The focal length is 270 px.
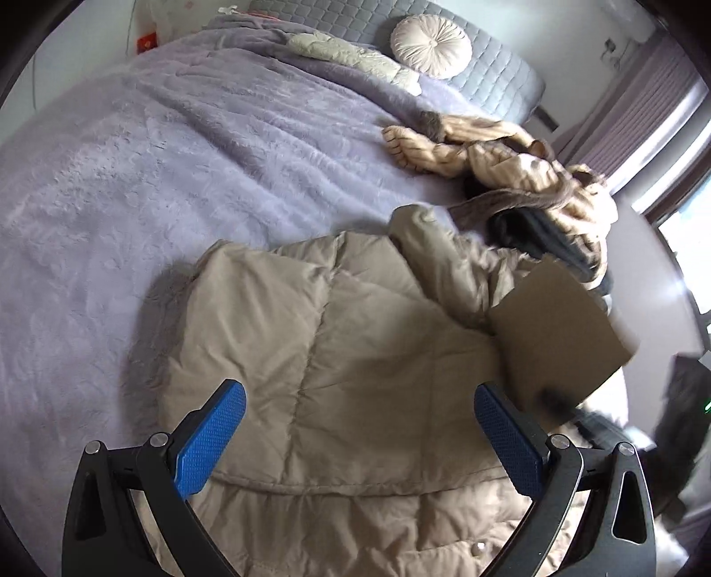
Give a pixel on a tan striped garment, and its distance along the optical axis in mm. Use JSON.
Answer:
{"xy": [502, 155], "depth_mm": 381}

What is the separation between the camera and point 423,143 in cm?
42.3

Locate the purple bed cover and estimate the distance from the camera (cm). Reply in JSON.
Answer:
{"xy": [155, 169], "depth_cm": 24.3}

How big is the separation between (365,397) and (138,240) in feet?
0.824

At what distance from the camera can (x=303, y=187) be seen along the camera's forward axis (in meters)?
0.320

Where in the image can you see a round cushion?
[431,46]

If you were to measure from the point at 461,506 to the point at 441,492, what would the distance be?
1.17 inches

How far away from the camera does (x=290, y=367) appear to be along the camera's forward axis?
171 millimetres

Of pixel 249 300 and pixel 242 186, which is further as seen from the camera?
pixel 242 186

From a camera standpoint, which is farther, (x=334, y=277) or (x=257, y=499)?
(x=334, y=277)

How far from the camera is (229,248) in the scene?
18.8 cm

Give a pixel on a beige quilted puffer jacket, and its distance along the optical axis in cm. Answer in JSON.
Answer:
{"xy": [337, 355], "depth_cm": 18.5}

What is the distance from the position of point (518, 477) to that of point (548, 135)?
2067 millimetres

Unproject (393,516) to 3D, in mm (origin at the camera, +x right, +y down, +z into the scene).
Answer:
(26, 156, 153)

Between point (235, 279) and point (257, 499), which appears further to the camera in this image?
point (235, 279)

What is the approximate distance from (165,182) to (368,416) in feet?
1.071

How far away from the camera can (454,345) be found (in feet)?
0.735

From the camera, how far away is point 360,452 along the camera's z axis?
0.520 ft

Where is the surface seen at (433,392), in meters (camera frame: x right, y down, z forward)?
(0.057, 0.068, 0.195)

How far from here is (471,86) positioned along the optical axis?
0.963 metres

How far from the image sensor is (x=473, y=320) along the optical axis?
26.3cm
